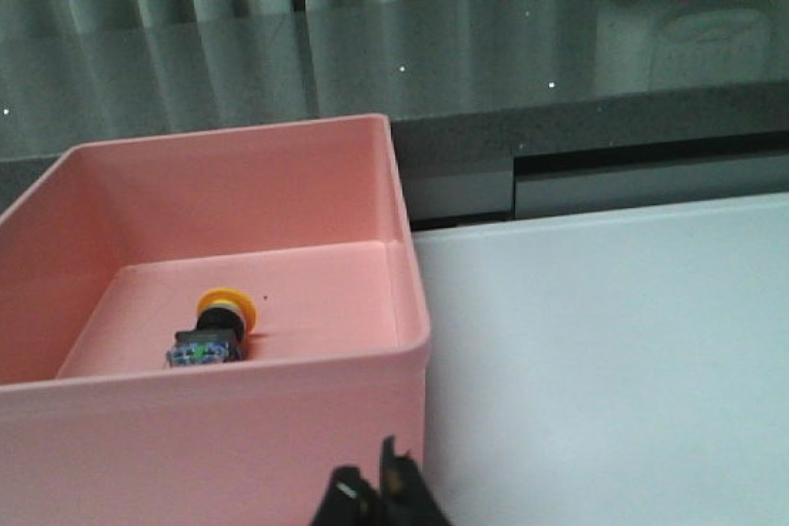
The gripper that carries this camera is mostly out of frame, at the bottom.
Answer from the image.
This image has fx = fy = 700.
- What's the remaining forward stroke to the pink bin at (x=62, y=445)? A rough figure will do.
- 0.15 metres
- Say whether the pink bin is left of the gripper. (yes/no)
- yes
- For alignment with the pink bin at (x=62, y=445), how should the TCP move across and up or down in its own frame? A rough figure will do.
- left: 0.13 metres; down: 0.07 metres
